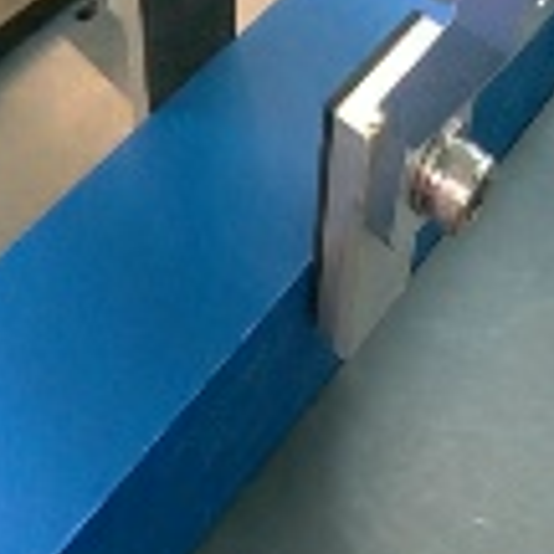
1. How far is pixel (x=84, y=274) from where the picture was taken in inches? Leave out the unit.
4.9
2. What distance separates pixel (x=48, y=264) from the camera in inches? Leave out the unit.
4.9
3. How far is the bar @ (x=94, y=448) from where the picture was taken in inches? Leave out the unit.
4.3
